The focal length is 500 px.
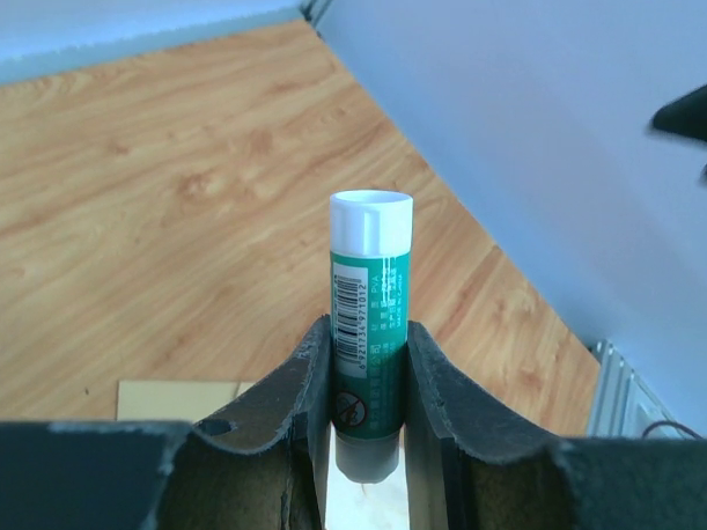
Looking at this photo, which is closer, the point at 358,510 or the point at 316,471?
the point at 316,471

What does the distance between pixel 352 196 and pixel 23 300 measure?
0.34 m

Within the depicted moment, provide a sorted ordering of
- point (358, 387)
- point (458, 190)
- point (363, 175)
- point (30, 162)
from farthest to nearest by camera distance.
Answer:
point (458, 190)
point (363, 175)
point (30, 162)
point (358, 387)

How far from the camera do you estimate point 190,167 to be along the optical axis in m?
0.50

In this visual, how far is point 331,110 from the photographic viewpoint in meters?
0.68

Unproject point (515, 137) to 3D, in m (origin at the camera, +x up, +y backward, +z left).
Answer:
(0.193, -0.748, -0.245)

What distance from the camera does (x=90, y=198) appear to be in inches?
16.85

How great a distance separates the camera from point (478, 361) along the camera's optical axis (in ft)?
2.01

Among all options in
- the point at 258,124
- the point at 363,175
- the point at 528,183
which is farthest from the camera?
the point at 528,183

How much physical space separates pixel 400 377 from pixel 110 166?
0.42 m

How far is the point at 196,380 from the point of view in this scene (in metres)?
0.41

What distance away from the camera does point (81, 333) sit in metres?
0.37

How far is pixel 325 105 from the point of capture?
2.231ft

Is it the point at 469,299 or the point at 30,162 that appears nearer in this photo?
the point at 30,162

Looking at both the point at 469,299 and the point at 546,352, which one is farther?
the point at 546,352

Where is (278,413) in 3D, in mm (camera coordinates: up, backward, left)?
(-24, -81, 12)

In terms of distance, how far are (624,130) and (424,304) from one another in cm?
37.3

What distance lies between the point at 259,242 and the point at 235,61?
0.831ft

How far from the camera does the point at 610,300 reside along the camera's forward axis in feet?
2.61

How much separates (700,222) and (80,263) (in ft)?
2.47

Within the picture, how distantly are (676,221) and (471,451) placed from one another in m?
0.78

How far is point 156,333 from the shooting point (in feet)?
1.33

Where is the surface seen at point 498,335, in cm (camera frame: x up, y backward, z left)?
(-9.4, -66.1, -19.4)
